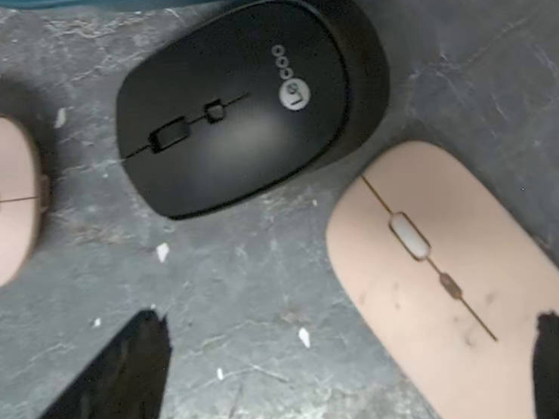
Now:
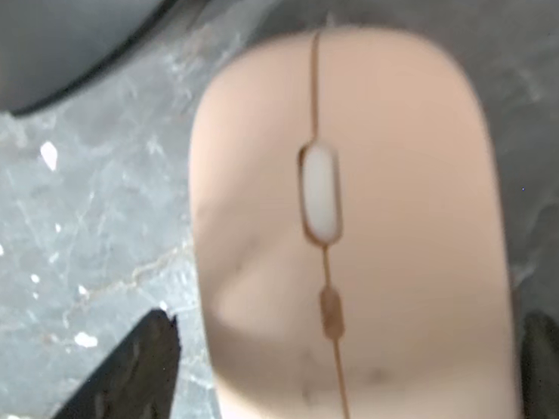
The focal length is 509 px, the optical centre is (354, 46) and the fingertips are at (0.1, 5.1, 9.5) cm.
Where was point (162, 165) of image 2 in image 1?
[243, 264]
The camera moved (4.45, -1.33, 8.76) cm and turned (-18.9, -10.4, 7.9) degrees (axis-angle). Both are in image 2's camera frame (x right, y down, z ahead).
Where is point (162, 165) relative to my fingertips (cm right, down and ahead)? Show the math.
In image 1: (243, 264)
Lens distortion: small
Without the rotation = (243, 264) rotated by (18.9, 10.4, -7.9) degrees = (359, 88)
Shift in x = 359 − 162 = 197 px
Pixels from centre = 359 − 354 = 5 px
Depth = (focal length × move right − pixels from centre × move ahead) ÷ shift = (509 × 4.45 − 5 × 8.76) ÷ 197 = (2265.05 − 43.8) ÷ 197 = 2221.25 ÷ 197 = 11.3 cm
Right of the camera = (x − centre x) × depth ÷ focal length = (162 − 354) × 11.3 ÷ 509 = -4.3 cm
Down from the camera = (y − centre y) × depth ÷ focal length = (165 − 46) × 11.3 ÷ 509 = 2.6 cm
From the fingertips = (right, down, depth) − fingertips = (-4.3, 2.6, 11.3) − (0.1, 5.1, 9.5) = (-4.4, -2.5, 1.8) cm
Between the fingers? no
